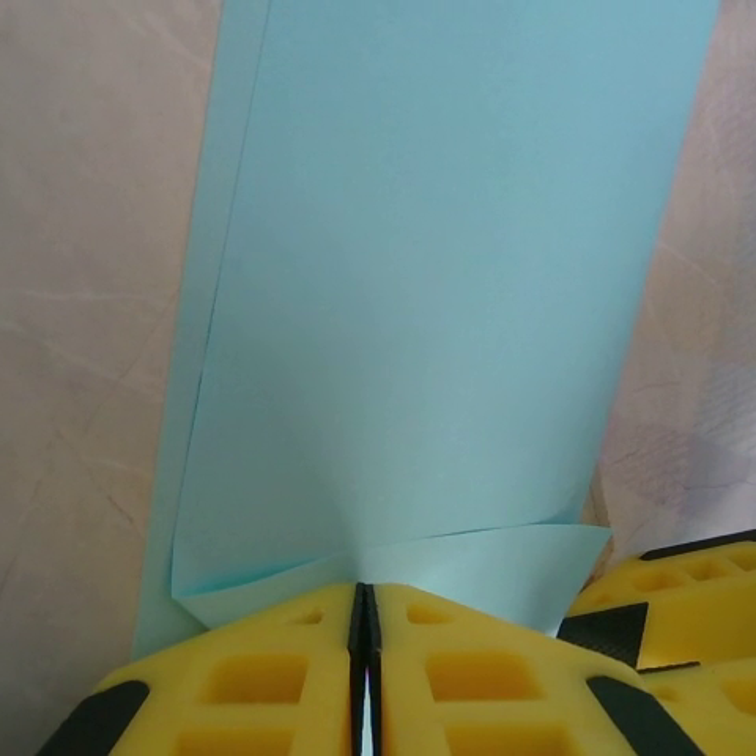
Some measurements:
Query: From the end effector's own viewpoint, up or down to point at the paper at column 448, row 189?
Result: up
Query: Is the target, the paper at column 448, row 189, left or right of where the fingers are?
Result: right
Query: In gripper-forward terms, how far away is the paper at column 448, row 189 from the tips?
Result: approximately 1.6 cm
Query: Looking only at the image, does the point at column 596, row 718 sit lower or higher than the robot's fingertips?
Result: lower
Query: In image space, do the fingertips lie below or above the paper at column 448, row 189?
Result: below
